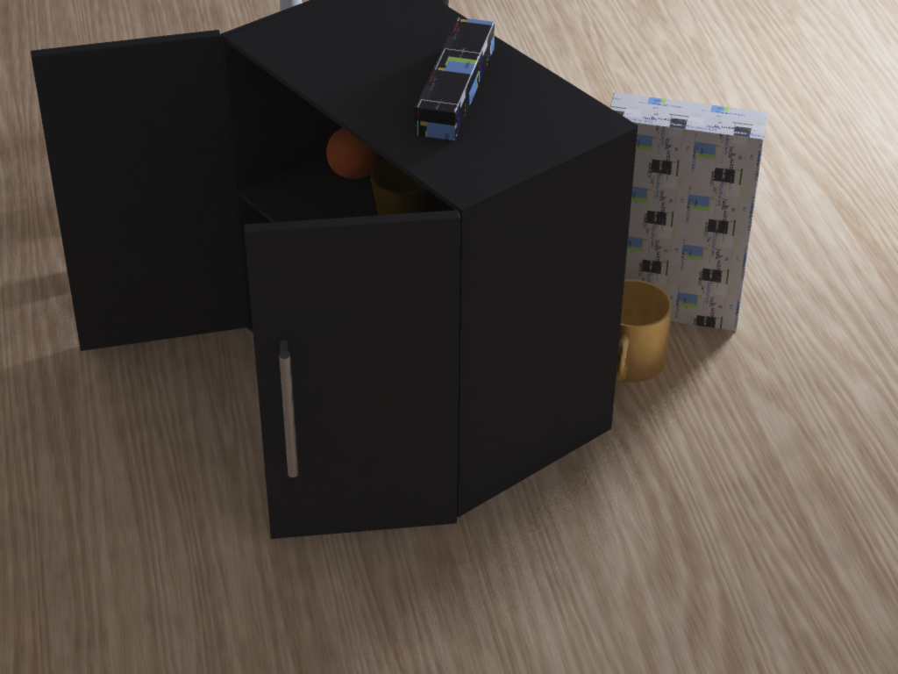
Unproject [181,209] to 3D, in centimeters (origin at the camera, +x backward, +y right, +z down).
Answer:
(-205.9, -30.9, -14.8)

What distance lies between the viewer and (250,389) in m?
2.109

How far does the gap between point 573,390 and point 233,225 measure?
0.452m

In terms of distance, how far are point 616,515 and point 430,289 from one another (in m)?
0.390

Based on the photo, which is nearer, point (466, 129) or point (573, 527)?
point (466, 129)

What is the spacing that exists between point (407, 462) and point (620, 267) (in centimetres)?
30.9

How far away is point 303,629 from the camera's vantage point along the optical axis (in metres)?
1.826

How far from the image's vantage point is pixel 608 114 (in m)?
1.811

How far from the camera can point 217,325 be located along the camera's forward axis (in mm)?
2179

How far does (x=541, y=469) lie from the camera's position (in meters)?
2.007

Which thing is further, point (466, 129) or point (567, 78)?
point (567, 78)

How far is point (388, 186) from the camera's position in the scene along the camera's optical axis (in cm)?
198.8

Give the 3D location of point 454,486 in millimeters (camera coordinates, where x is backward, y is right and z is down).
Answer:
(-1901, 6, 160)

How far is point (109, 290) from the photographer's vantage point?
83.00 inches

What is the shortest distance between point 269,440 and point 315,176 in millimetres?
389

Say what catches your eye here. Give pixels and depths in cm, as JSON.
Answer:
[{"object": "mug", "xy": [645, 340], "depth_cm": 208.1}]

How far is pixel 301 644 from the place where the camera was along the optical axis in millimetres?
1810

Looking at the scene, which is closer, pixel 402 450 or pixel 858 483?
pixel 402 450
